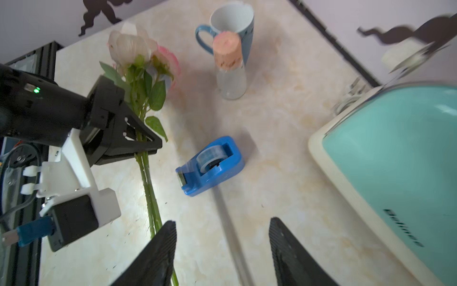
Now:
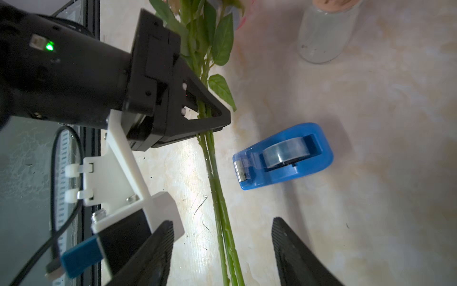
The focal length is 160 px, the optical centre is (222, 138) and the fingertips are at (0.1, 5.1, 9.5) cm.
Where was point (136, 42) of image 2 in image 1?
[96, 91]
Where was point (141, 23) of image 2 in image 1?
[99, 82]
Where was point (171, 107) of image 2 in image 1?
[115, 130]
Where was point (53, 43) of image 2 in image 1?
[39, 89]
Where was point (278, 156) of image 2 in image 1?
[205, 159]
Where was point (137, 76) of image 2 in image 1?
[96, 107]
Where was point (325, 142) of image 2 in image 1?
[235, 147]
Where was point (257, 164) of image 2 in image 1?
[194, 170]
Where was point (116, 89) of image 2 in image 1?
[78, 116]
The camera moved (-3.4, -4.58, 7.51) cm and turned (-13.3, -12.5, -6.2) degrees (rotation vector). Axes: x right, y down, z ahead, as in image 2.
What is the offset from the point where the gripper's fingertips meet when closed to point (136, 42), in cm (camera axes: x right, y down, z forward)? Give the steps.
In image 1: (96, 91)
Lens distortion: small
With the camera's turn undone = (96, 91) rotated by (13.3, 12.5, 6.2) degrees = (143, 45)
Parallax in x = 143 - 136 = 7 px, too small to triangulate
Depth by eye ≈ 9.3 cm
Right of the camera ≈ -5.0 cm
Down from the camera ≈ -5.2 cm
From the fingertips = (right, down, depth) - fingertips = (-5.0, -5.2, 9.3) - (0.1, 5.1, 9.5) = (-5.1, -10.3, -0.2) cm
Between the fingers? no
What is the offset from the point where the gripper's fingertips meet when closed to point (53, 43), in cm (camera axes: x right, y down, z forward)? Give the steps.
In image 1: (39, 89)
Lens distortion: small
With the camera's turn undone = (39, 89) rotated by (13.3, 12.5, 6.2) degrees = (98, 42)
Parallax in x = 98 - 53 = 45 px
Pixels from centre = 98 - 222 = -124 px
Depth = (focal length · move right - pixels from centre · move ahead) / parallax = (160 · (-3.4) - (-124) · 7.51) / 45 = (-544 - (-931.24)) / 45 = 387.24 / 45 = 8.6 cm
Right of the camera ≈ -9.1 cm
Down from the camera ≈ -4.7 cm
From the fingertips = (right, down, depth) - fingertips = (-9.1, -4.7, 8.6) - (0.1, 5.1, 9.5) = (-9.2, -9.8, -0.9) cm
Between the fingers? no
